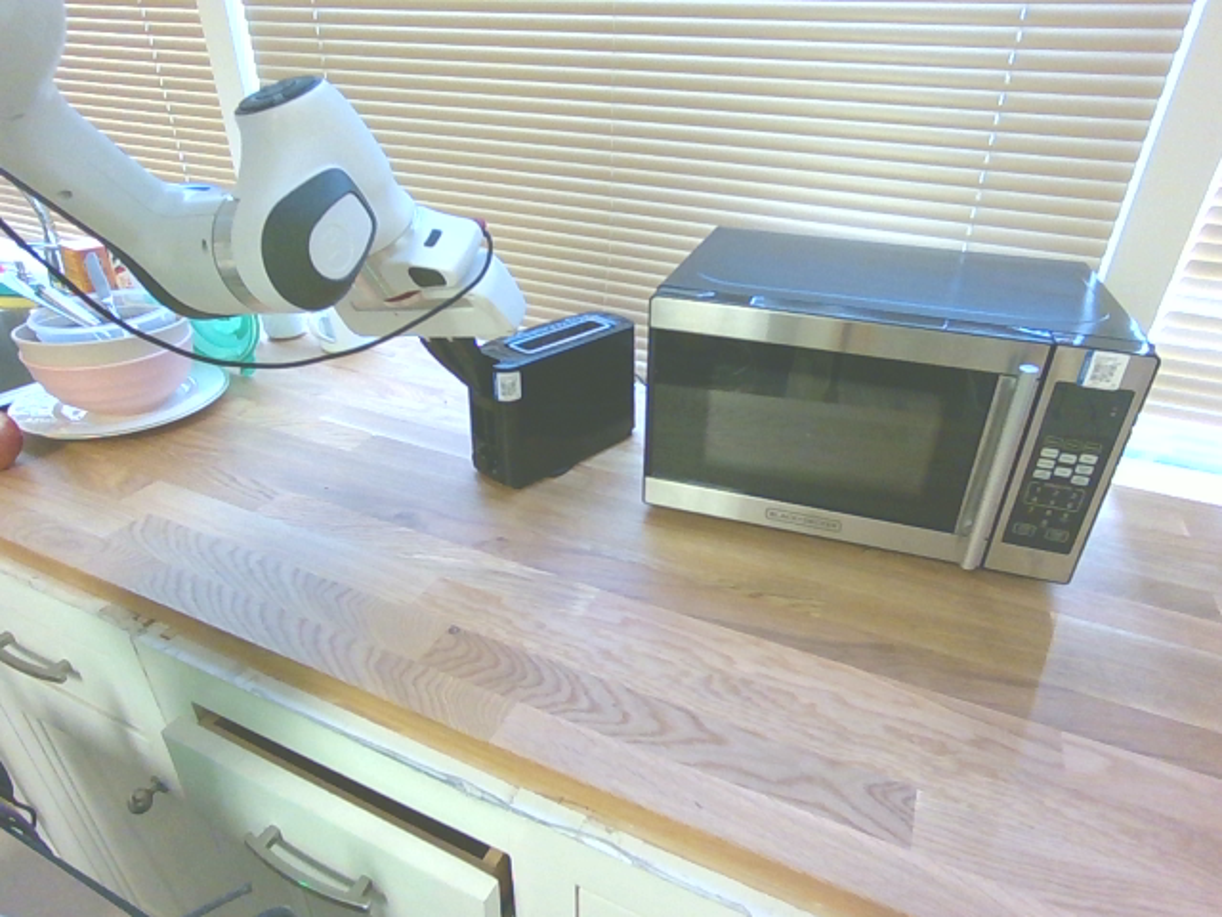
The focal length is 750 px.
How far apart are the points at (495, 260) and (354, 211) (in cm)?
13.9
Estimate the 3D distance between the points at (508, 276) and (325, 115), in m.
0.192
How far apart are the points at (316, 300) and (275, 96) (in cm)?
14.5
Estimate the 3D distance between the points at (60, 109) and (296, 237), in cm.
15.3
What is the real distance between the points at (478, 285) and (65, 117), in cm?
29.6
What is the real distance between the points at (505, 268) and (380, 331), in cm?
16.6
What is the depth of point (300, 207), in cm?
52.4
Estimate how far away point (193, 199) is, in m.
0.562
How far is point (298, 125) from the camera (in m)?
0.538
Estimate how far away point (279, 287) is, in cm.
53.3
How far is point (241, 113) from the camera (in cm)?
54.2
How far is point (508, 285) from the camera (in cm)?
67.5
